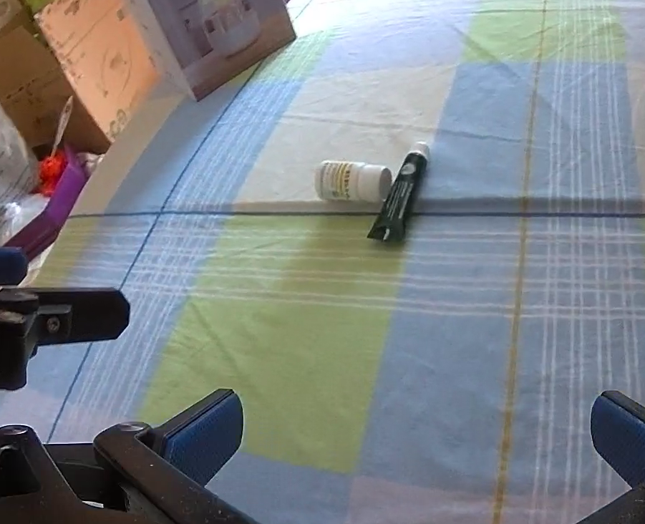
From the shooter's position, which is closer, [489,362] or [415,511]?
[415,511]

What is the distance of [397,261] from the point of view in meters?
0.331

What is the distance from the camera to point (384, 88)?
1.483 ft

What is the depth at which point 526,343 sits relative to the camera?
10.48 inches

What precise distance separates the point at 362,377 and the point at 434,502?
8.2cm

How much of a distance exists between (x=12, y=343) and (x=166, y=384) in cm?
19.8

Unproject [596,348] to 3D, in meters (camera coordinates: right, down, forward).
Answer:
(0.141, 0.045, 0.249)

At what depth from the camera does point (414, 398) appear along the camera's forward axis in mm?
269

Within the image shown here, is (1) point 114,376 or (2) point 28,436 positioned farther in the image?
(1) point 114,376

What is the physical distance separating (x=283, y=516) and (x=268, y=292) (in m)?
0.148

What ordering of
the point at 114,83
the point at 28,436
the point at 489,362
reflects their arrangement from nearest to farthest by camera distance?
1. the point at 28,436
2. the point at 489,362
3. the point at 114,83

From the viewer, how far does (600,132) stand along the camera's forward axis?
340 mm

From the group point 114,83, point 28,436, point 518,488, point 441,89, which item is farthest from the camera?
point 114,83

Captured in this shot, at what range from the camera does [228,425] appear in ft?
0.397

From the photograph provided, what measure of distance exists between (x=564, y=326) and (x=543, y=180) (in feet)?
0.370

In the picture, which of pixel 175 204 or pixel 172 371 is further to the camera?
pixel 175 204

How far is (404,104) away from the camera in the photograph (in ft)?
1.405

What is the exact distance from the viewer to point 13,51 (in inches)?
39.42

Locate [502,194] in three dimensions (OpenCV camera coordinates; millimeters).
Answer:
(117, -45, 335)

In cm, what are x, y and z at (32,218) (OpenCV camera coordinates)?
(-59.9, -8.7, 98.2)

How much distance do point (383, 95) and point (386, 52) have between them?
76 millimetres

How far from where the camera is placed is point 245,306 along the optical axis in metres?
0.349

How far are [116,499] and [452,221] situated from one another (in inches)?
11.36
